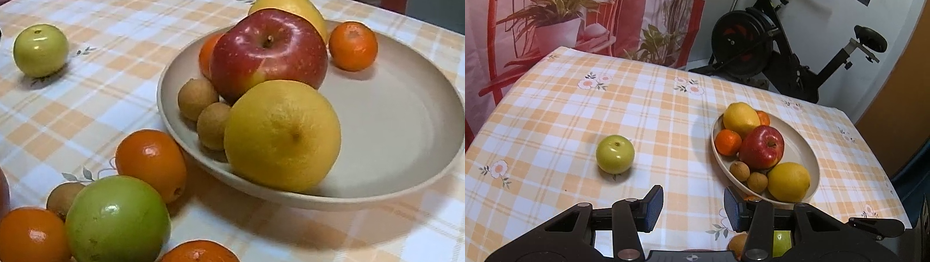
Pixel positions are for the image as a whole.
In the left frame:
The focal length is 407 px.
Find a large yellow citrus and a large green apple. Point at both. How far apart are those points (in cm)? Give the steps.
Large yellow citrus: at (283, 136), depth ~ 16.9 cm
Large green apple: at (117, 227), depth ~ 15.8 cm
Offset across the image ~ 7.7 cm
Depth offset = 16.9 - 15.8 = 1.1 cm
Distance = sqrt(offset across the image**2 + depth offset**2) = sqrt(7.7**2 + 1.1**2) = 7.8 cm
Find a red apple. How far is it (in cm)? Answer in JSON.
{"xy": [269, 54], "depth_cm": 20.9}
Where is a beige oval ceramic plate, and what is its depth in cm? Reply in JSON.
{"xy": [412, 128], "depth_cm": 23.6}
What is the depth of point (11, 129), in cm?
27.7
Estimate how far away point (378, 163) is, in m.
0.219
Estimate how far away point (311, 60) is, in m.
0.209
